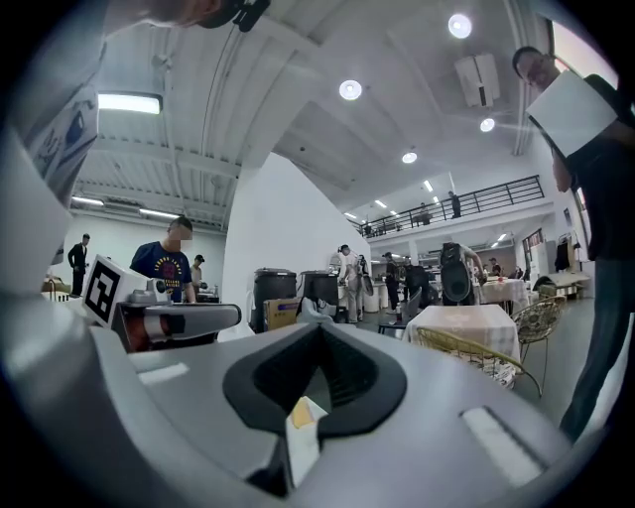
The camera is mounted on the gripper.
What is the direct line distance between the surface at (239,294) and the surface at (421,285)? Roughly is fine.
10 ft.
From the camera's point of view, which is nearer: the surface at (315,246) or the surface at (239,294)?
The surface at (239,294).
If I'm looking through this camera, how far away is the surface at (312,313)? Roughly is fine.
4 ft.
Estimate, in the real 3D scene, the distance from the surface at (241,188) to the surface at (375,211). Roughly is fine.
28 ft.
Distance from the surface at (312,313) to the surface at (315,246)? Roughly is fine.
7 ft.
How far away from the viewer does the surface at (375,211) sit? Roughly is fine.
29 ft.
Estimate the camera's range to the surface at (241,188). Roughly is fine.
5 ft.
